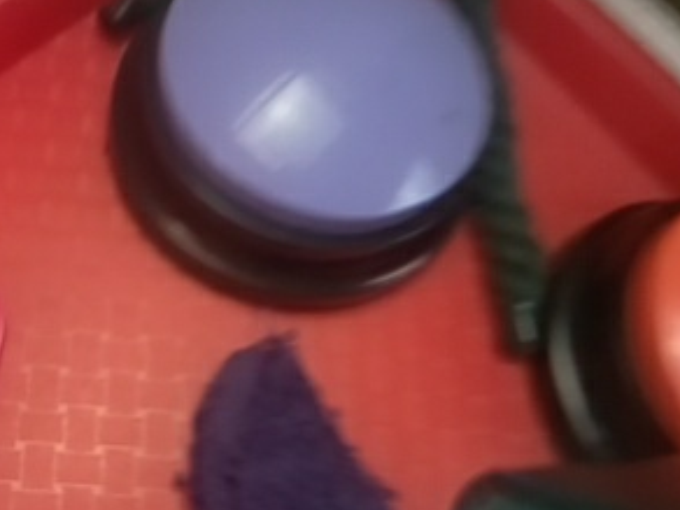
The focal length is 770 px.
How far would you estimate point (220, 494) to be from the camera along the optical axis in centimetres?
14.7

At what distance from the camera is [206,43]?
0.158 metres

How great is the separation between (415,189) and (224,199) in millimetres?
38

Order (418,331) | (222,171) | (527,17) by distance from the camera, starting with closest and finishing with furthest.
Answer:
(222,171) → (418,331) → (527,17)

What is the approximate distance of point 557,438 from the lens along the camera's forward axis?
18.6 cm

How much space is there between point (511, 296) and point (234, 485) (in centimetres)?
8.2

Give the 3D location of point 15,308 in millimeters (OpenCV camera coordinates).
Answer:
(-69, 11, 157)

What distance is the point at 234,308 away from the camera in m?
0.173

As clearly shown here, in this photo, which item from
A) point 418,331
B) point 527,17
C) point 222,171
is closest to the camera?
point 222,171

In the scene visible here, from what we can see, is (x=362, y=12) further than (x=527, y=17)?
No

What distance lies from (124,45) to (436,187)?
0.085m

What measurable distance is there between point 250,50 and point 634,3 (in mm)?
156

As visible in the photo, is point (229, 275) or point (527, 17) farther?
point (527, 17)

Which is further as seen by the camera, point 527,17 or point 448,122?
point 527,17

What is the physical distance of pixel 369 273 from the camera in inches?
6.84

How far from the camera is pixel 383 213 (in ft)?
0.518

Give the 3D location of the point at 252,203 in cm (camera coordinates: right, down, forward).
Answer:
(-1.7, -1.0, 15.3)

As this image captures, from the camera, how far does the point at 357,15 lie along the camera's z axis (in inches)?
6.78

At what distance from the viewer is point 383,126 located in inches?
6.43

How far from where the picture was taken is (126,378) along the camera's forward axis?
6.28 inches

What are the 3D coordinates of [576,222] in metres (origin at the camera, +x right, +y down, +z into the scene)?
(0.061, -0.008, 0.217)

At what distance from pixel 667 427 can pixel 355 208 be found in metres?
0.079
